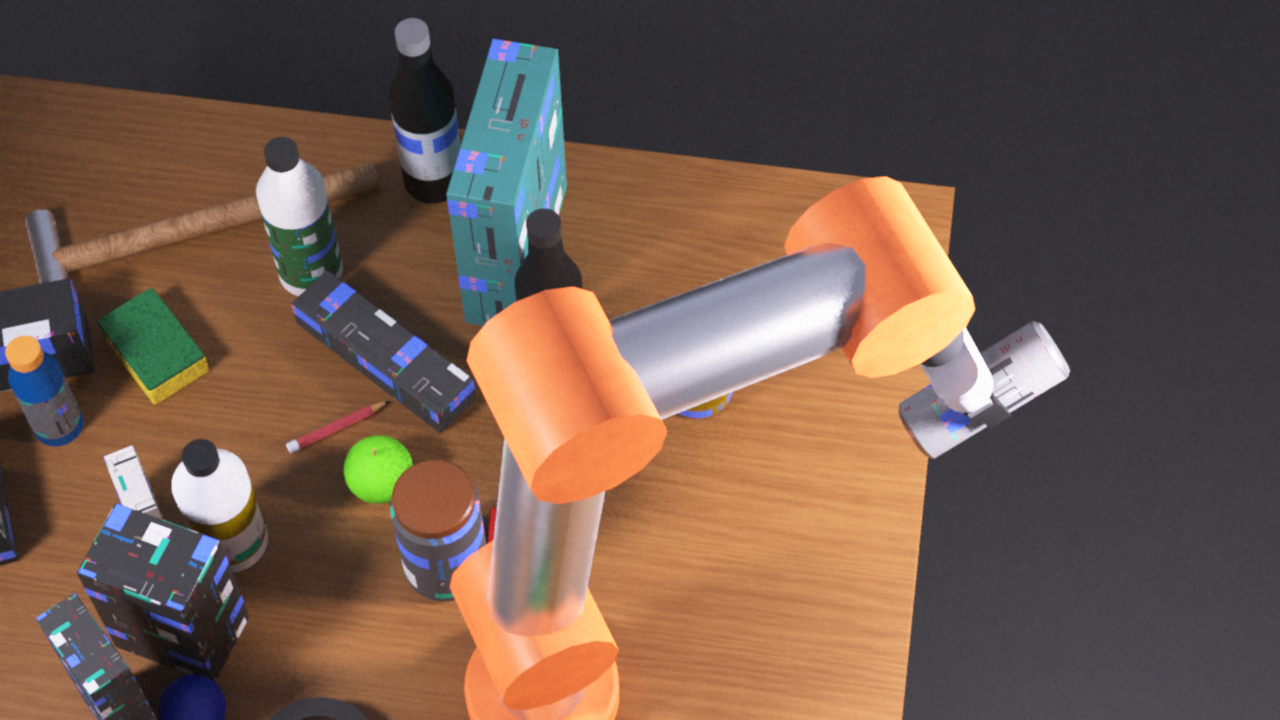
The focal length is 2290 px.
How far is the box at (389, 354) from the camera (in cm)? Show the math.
Real size: about 19.1 cm
Opposite edges: (305, 290), (462, 410)
Size in the image = sqrt((462 - 305)^2 + (410 - 290)^2) = 198 px
Distance from the camera = focal length * real size / size in the image = 2290 * 19.1 / 198 = 220.9 cm
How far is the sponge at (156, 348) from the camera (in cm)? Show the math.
Real size: about 9.9 cm
Opposite edges: (123, 304), (184, 386)
Size in the image = sqrt((184 - 123)^2 + (386 - 304)^2) = 102 px
Distance from the camera = focal length * real size / size in the image = 2290 * 9.9 / 102 = 222.3 cm
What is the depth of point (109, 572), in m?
1.87
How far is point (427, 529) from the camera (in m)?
1.90
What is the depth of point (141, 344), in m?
2.12
